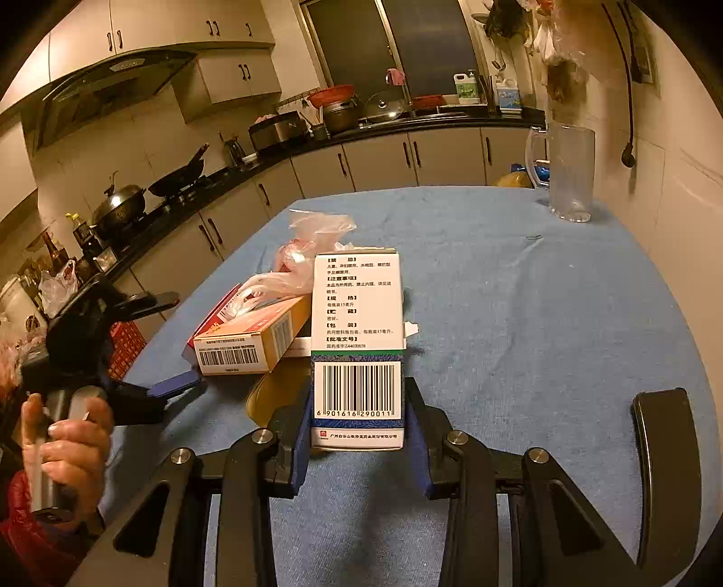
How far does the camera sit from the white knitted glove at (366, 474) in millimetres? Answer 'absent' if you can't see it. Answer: absent
Do you see an orange box anywhere? Write 1 for yes and 0 for no. Answer: 1
Find the blue worktop. Give the pixel, then the depth in millimetres. Answer 'absent' if you can't see it. Answer: (520, 316), 220 mm
Where along the depth axis is the white medicine box, counting from the camera in millimetres? Answer 'absent' if you can't see it. Answer: ~101 mm.
